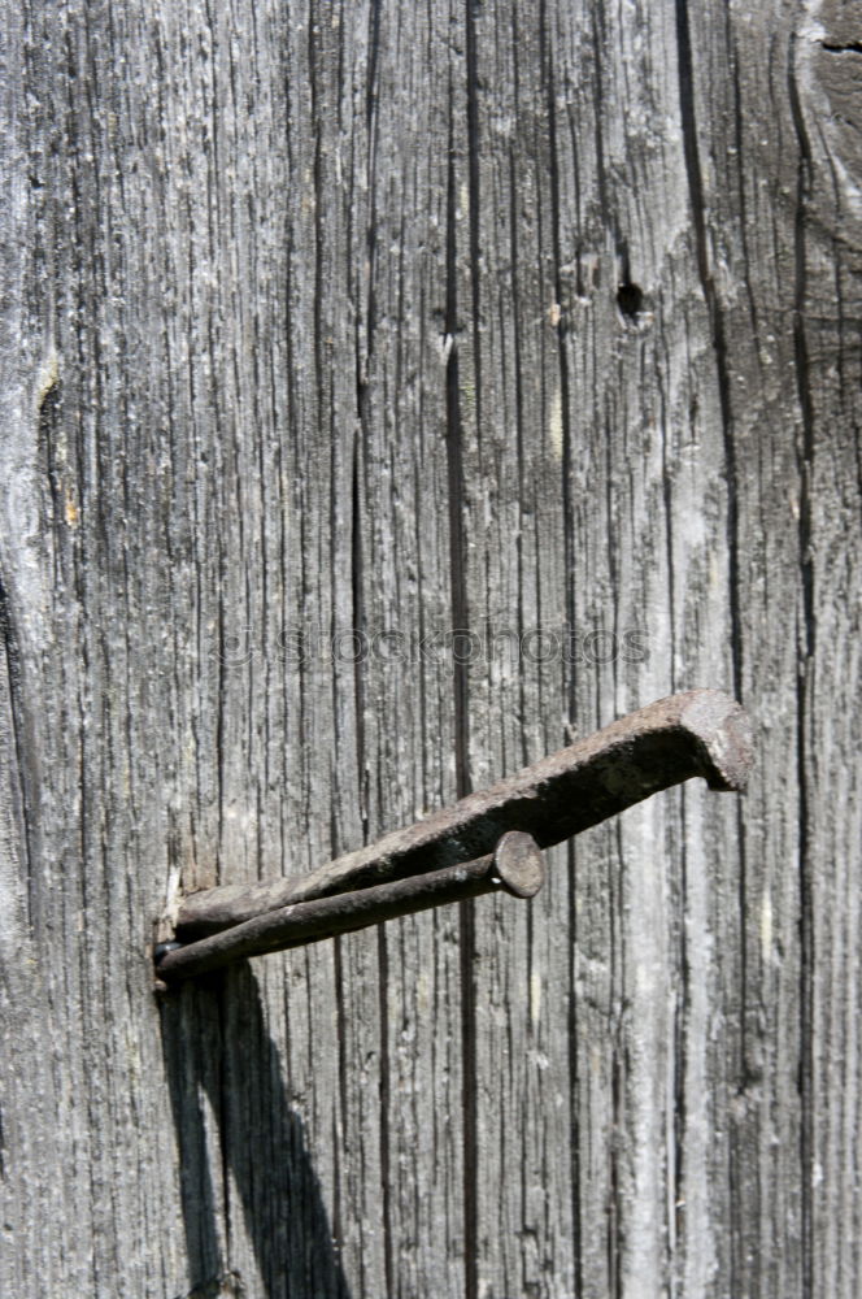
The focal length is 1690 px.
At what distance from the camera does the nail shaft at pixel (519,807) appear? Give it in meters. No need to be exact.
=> I'd estimate 0.20 meters.
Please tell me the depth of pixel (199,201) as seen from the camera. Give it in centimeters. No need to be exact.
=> It's about 24 centimeters away.
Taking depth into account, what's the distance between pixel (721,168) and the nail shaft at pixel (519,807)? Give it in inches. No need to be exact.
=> It's about 4 inches.
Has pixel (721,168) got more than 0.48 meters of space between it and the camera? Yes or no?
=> No
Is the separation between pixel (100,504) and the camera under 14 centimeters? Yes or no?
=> No
